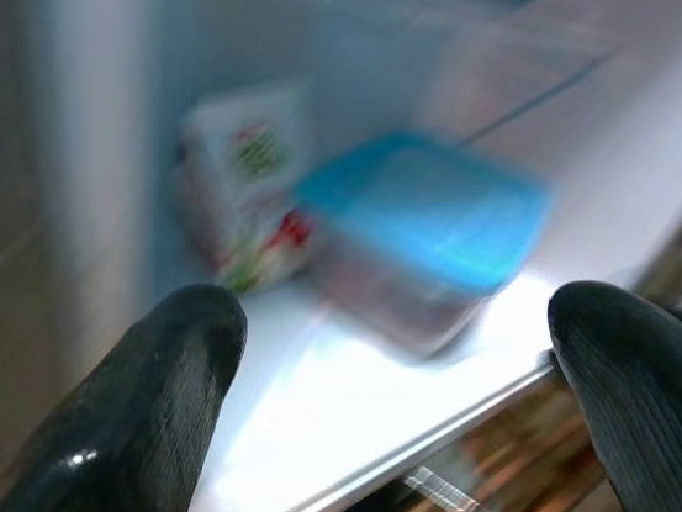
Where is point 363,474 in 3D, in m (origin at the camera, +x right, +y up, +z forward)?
(0.011, -0.106, 0.242)

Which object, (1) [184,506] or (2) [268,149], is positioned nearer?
(1) [184,506]

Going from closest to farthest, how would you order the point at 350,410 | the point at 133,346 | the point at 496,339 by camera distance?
the point at 133,346
the point at 350,410
the point at 496,339

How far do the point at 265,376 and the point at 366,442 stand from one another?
62 mm

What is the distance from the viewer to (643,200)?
0.371 m

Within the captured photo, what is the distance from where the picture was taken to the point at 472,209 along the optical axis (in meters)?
0.323

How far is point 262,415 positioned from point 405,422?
7.9 centimetres

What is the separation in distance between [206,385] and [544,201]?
0.330 meters

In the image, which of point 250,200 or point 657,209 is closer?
point 250,200

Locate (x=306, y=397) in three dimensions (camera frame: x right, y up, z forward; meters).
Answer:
(-0.018, -0.074, 0.261)

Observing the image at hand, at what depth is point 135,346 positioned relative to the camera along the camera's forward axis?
73mm

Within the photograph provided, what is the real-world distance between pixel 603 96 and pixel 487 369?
0.756 ft

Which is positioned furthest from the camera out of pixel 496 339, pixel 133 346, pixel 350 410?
pixel 496 339

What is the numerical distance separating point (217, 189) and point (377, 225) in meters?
0.093

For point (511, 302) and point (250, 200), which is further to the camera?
point (511, 302)

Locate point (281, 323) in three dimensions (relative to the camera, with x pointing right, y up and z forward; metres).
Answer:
(-0.034, -0.040, 0.292)

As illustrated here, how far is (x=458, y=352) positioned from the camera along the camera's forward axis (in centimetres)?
32.2

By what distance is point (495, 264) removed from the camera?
0.288 meters

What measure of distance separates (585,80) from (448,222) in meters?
0.189

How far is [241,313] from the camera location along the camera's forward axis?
9.9 cm

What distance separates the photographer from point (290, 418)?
0.248m

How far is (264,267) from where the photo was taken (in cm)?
31.6

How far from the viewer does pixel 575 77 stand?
38.9 centimetres
